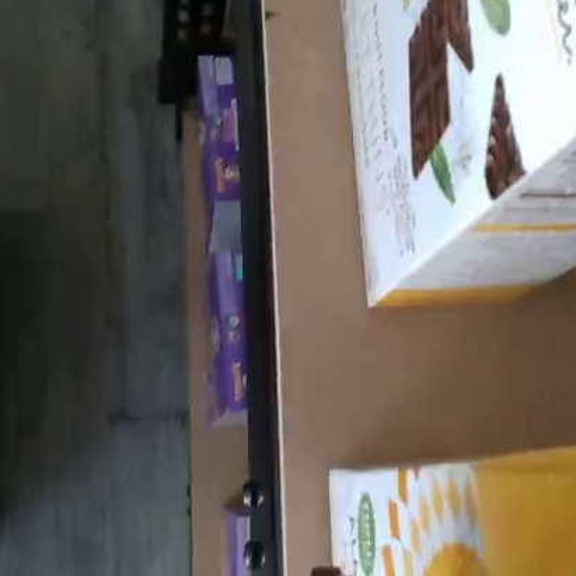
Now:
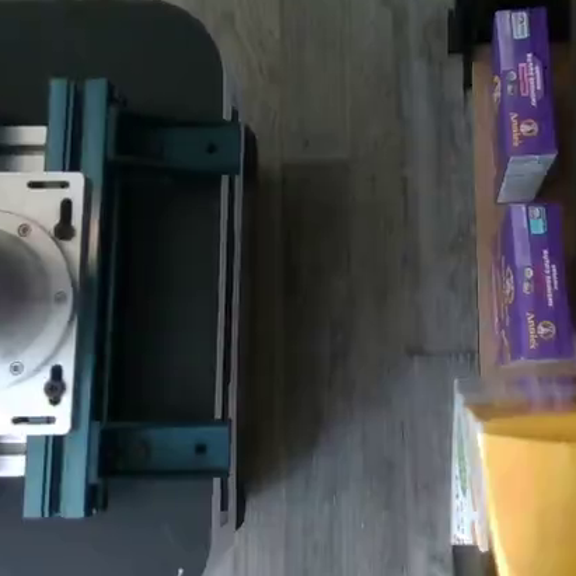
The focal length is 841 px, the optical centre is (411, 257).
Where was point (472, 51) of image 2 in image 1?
[184, 101]
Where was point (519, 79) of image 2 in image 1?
[223, 124]
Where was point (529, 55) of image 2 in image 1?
[233, 101]
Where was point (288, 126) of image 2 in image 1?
out of view
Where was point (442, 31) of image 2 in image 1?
[151, 80]
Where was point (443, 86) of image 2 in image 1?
[153, 136]
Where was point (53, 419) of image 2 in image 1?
out of view
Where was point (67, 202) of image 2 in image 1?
out of view
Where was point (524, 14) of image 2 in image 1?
[228, 60]
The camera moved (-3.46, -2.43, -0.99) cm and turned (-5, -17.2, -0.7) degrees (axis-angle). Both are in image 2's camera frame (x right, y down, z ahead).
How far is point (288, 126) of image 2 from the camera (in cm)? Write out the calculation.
Same point in image 1: out of view, so can't triangulate
Depth by eye ≈ 105.7 cm
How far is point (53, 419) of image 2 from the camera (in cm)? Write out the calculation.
Same point in image 1: out of view, so can't triangulate
Depth by eye ≈ 59.4 cm
